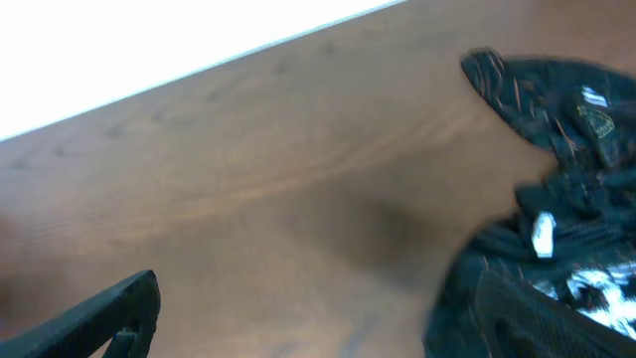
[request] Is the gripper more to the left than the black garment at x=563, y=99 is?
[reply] Yes
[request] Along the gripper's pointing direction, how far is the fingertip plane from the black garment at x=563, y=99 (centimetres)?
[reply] 32.8
